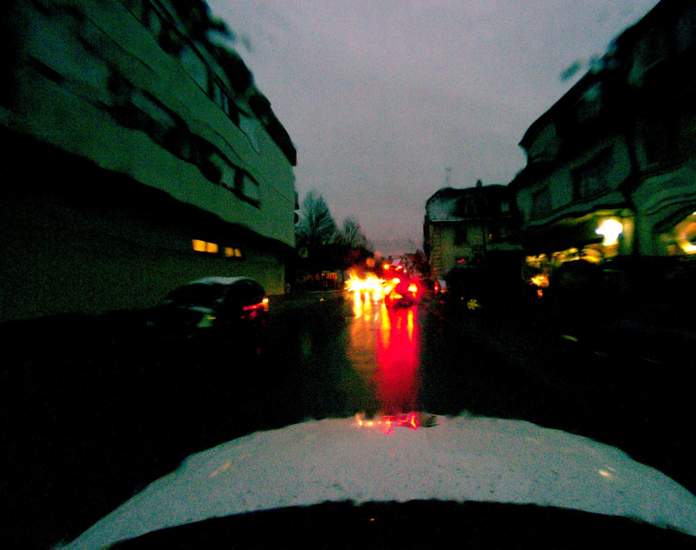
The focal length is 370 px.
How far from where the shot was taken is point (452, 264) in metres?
33.1

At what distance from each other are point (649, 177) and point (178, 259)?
15933 mm

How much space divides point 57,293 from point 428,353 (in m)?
7.88

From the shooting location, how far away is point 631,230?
11803mm

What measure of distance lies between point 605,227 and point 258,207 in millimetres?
15573

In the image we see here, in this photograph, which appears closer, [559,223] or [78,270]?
[78,270]

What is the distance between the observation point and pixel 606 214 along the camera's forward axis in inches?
515

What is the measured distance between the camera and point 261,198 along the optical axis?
19.7 m

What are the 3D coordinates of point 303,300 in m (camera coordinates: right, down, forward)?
(-3.31, 2.00, 30.44)

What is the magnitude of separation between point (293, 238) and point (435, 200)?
567 inches

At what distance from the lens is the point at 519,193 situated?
21565 mm

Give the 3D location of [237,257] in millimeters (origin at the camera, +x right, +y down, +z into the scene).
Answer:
(-5136, -830, 18847)

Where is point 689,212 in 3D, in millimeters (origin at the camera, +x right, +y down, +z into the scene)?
(9964, -1801, 9423)

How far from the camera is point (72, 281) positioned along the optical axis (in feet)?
30.0

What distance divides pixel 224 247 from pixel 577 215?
14887mm

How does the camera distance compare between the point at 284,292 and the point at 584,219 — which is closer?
the point at 584,219

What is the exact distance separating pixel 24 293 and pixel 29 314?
40 centimetres

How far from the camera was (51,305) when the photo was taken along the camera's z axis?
8.63 meters

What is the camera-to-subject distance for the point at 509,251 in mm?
30945

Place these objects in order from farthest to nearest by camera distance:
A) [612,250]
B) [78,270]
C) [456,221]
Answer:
1. [456,221]
2. [612,250]
3. [78,270]

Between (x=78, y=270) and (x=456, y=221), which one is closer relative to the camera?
(x=78, y=270)

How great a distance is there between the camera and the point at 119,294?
10.6 meters

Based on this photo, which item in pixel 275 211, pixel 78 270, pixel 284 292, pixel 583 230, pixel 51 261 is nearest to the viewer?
pixel 51 261
